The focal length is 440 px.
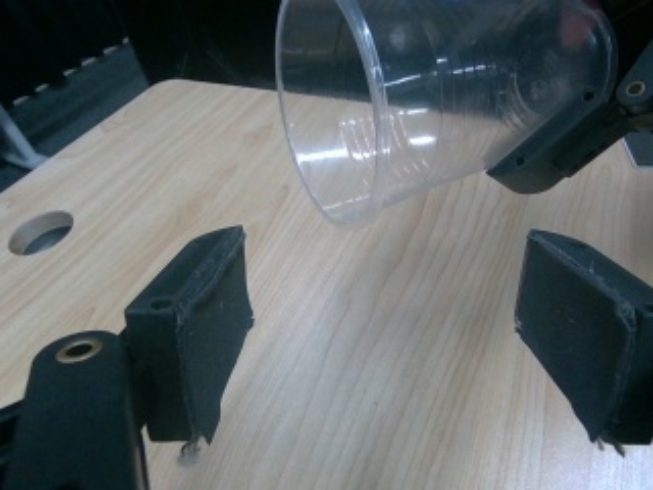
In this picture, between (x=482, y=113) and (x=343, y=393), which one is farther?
(x=343, y=393)

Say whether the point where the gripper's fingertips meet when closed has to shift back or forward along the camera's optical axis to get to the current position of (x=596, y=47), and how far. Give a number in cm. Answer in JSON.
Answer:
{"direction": "forward", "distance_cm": 2.0}

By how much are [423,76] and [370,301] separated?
179 millimetres

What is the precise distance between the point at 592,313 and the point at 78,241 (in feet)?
1.182

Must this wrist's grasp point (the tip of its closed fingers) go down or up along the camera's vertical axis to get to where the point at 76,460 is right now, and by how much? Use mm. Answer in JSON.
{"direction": "down", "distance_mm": 16}

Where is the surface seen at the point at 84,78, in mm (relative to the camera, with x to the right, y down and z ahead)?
(-1150, -793, 2143)

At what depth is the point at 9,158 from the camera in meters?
1.627

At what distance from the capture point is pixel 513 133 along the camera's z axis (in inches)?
5.38

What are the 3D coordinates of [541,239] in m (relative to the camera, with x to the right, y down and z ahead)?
(0.046, -0.001, 0.093)

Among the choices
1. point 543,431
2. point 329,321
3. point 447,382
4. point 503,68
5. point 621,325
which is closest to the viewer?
point 621,325

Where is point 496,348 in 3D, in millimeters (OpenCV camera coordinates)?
(93, 56, 237)

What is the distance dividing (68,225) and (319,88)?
318 millimetres

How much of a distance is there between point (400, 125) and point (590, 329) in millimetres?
62

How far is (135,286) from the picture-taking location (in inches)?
12.01

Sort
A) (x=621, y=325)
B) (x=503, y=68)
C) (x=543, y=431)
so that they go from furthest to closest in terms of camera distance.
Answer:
(x=543, y=431), (x=503, y=68), (x=621, y=325)

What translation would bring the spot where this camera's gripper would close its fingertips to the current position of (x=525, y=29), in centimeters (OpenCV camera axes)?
(4.4, -7.0, 1.3)

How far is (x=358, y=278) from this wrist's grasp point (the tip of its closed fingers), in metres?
0.172

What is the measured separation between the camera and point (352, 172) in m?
0.152

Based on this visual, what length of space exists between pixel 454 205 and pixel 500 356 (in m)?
0.124

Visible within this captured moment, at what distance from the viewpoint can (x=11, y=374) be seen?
26.9 centimetres

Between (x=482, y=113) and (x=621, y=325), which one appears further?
(x=482, y=113)

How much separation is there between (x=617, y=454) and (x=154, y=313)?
216 mm

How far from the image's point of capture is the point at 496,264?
277 mm

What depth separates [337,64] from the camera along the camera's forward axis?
0.149m

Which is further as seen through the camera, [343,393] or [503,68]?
[343,393]

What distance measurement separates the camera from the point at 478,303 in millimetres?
258

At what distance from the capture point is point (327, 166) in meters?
0.155
